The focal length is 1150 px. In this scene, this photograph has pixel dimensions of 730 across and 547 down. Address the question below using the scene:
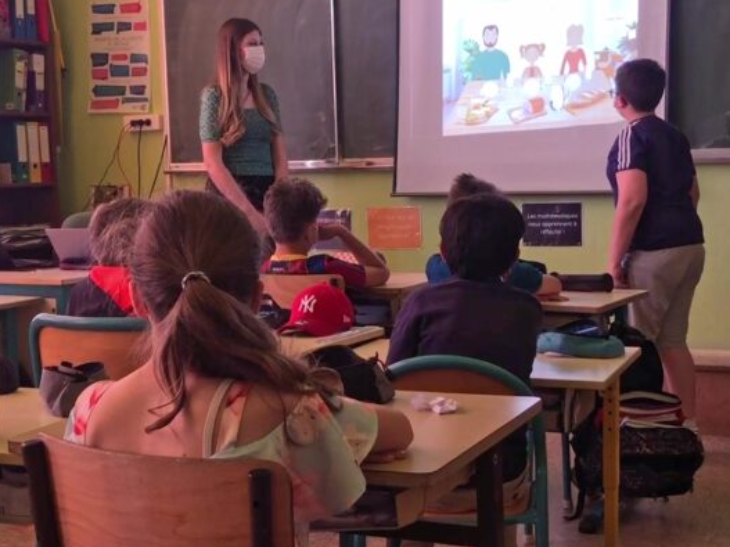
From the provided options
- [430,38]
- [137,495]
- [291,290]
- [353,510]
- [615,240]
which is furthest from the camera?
[430,38]

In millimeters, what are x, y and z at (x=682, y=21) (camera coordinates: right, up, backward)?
(1336, 1062, -4802)

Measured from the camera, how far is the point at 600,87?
16.5ft

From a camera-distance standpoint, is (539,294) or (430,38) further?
(430,38)

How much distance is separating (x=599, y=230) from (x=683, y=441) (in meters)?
2.03

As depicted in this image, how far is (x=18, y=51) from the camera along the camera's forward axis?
603cm

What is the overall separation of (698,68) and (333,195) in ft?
6.17

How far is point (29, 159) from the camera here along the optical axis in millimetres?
6153

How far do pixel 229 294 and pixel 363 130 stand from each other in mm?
4099

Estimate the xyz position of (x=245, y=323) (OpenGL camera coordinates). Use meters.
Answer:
(-0.15, -0.06, -1.51)

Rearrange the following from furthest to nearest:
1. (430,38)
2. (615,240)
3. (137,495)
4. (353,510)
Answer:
(430,38)
(615,240)
(353,510)
(137,495)

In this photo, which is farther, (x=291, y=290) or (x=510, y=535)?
(x=291, y=290)

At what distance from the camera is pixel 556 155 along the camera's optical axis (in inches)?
203

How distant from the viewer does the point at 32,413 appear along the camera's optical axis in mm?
2133

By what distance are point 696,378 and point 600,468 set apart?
5.24 ft

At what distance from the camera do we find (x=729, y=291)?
192 inches

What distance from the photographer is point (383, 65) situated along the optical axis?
18.0 ft

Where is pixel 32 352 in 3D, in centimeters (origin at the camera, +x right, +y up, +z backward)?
(-80, -19, -282)

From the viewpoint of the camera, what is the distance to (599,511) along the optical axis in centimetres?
352

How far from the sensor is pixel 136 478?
1.38m

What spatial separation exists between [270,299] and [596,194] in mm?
2311

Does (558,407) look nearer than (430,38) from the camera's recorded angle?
Yes

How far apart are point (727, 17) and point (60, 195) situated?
3675mm
